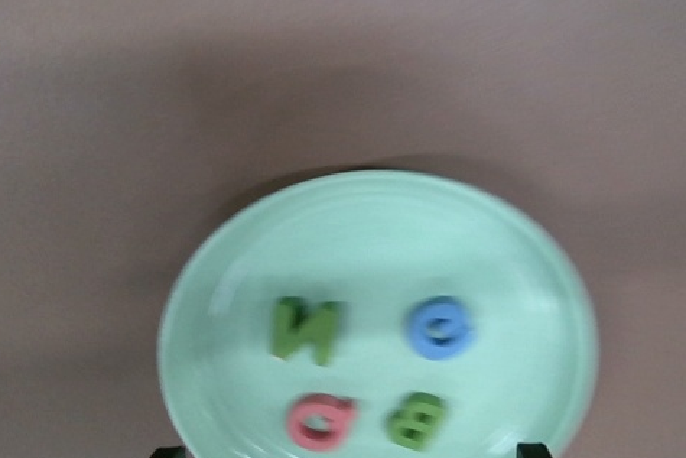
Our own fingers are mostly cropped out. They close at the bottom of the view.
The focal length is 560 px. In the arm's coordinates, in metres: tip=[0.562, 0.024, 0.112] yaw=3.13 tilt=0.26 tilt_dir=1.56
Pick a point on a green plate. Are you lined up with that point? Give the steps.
Green plate: at (374, 242)
Where the gripper would land: (362, 293)
Gap right in the picture ≈ 0.006 m
Gap up in the picture ≈ 0.027 m
Picture right, in the arm's axes = (cos(yaw), sin(yaw)) = (cos(3.13), sin(3.13)) = (-1.000, 0.012)
Picture up, in the arm's axes = (-sin(yaw), cos(yaw)) = (-0.012, -1.000)
Move = gap right · picture right + gap up · picture up = 0.006 · (-1.000, 0.012) + 0.027 · (-0.012, -1.000) = (-0.006, -0.027) m
Goal = tip + move = (0.562, 0.024) + (-0.006, -0.027) = (0.556, -0.003) m
Distance to move = √((-0.006)² + (-0.027)²) = 0.028 m
Lined up (within 0.02 m)? 0.028 ≥ 0.02, so no
